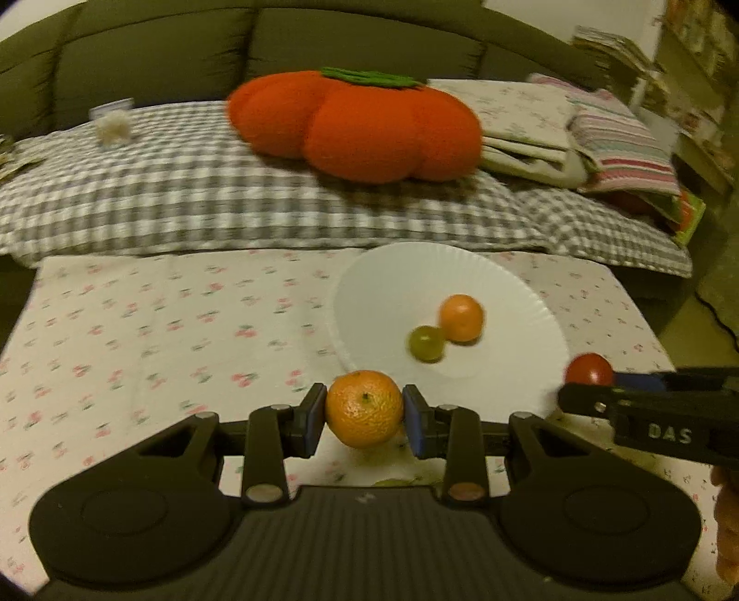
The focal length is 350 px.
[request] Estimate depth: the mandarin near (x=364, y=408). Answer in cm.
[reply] The depth is 13.4 cm.
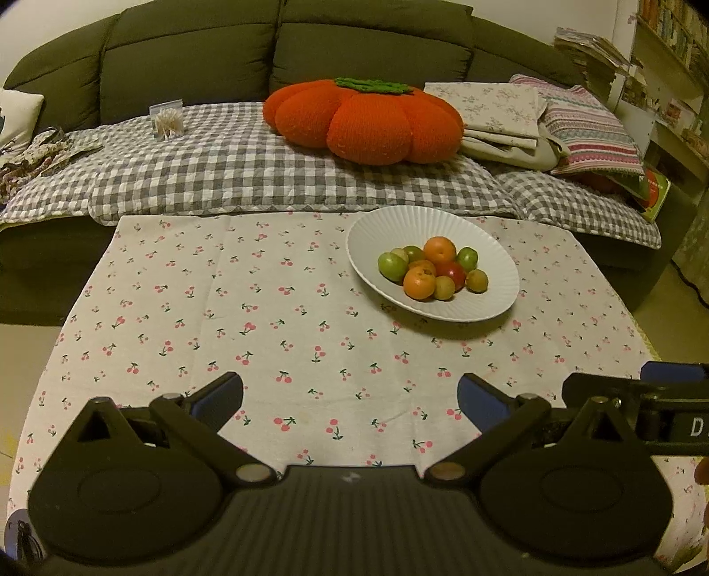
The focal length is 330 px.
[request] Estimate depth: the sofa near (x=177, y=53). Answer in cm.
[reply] The depth is 67.0 cm.
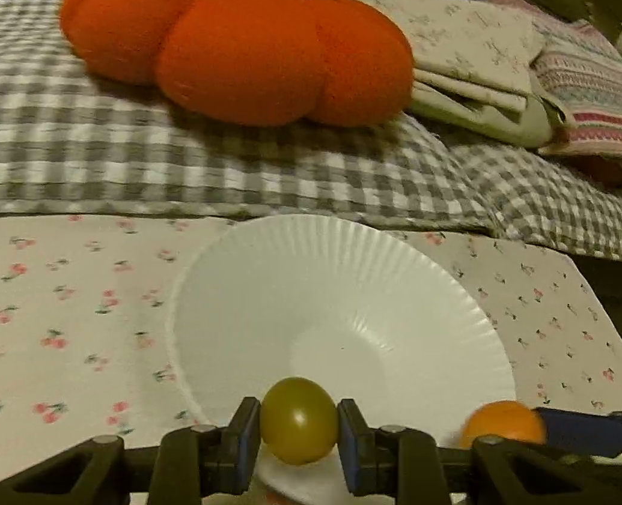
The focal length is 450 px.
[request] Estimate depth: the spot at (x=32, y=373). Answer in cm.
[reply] The depth is 20.8 cm.
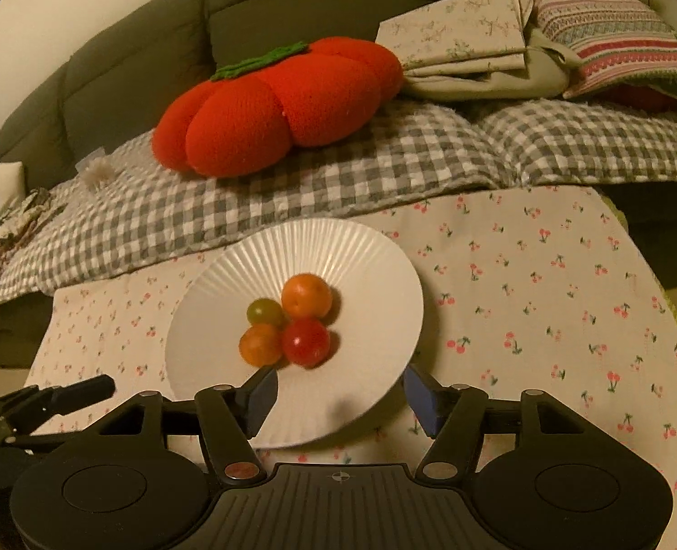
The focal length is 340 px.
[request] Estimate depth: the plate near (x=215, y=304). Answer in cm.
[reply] The depth is 29.8 cm.
